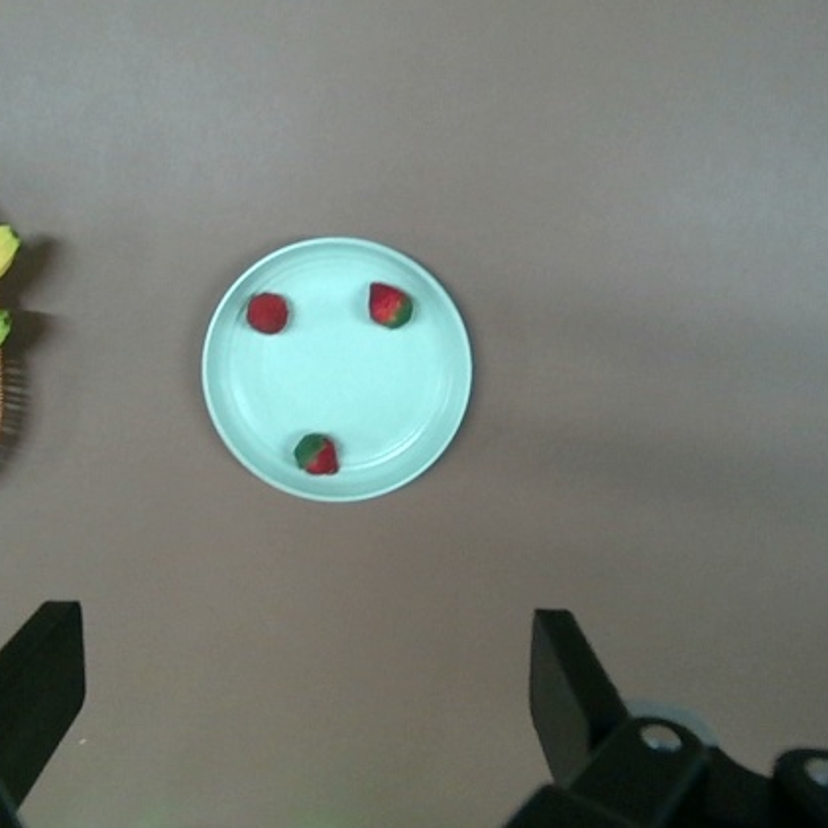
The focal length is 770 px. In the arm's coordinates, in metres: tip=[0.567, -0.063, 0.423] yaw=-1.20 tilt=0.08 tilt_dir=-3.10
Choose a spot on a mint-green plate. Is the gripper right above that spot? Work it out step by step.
Mint-green plate: pixel (382, 390)
Spot straight below the gripper: (356, 356)
Offset right in the image ≈ 0.019 m
Offset up in the image ≈ -0.026 m
Image right, in the arm's axes = (cos(yaw), sin(yaw)) = (cos(-1.20), sin(-1.20)) = (0.362, -0.932)
Image up, in the arm's axes = (-sin(yaw), cos(yaw)) = (0.932, 0.362)
Move = offset right × image right + offset up × image up = 0.019 × (0.362, -0.932) + (-0.026) × (0.932, 0.362) = (-0.017, -0.027) m
Goal = tip + move = (0.567, -0.063) + (-0.017, -0.027) = (0.550, -0.090) m
Length of the move = √((-0.017)² + (-0.027)²) = 0.032 m
Lined up (within 0.02 m)? 0.032 ≥ 0.02, so no
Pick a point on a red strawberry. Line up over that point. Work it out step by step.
Red strawberry: pixel (317, 453)
Spot straight below the gripper: (356, 356)
Offset right in the image ≈ -0.031 m
Offset up in the image ≈ -0.071 m
Image right, in the arm's axes = (cos(yaw), sin(yaw)) = (cos(-1.20), sin(-1.20)) = (0.362, -0.932)
Image up, in the arm's axes = (-sin(yaw), cos(yaw)) = (0.932, 0.362)
Move = offset right × image right + offset up × image up = -0.031 × (0.362, -0.932) + (-0.071) × (0.932, 0.362) = (-0.077, 0.003) m
Goal = tip + move = (0.567, -0.063) + (-0.077, 0.003) = (0.490, -0.060) m
Length of the move = √((-0.077)² + 0.003²) = 0.077 m
Already lined up (within 0.02 m)? 0.077 ≥ 0.02, so no
